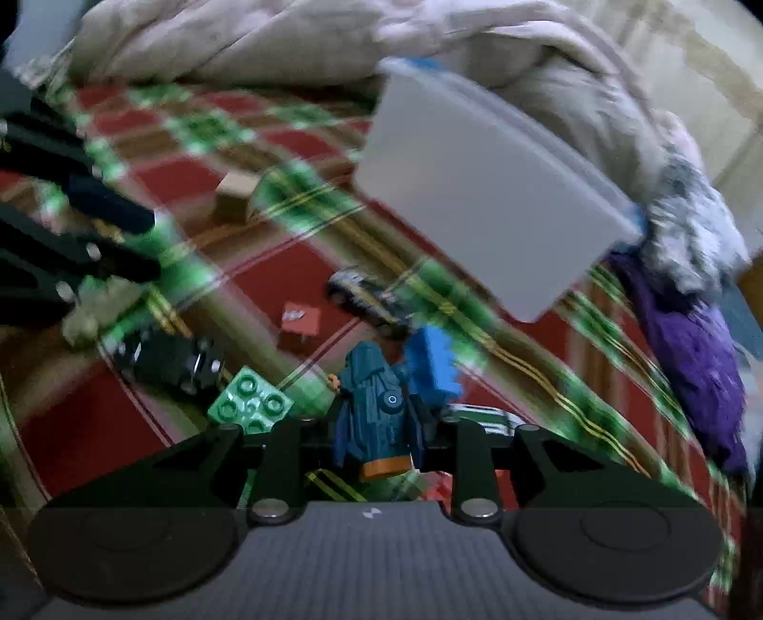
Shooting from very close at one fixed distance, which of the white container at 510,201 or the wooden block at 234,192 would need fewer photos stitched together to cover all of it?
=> the wooden block
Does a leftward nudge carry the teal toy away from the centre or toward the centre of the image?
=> away from the centre
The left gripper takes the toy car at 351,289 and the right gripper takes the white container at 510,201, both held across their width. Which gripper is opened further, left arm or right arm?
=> right arm
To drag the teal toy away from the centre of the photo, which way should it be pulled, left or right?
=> left
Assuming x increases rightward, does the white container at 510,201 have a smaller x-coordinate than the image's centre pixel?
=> no
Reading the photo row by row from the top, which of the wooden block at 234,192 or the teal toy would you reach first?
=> the wooden block
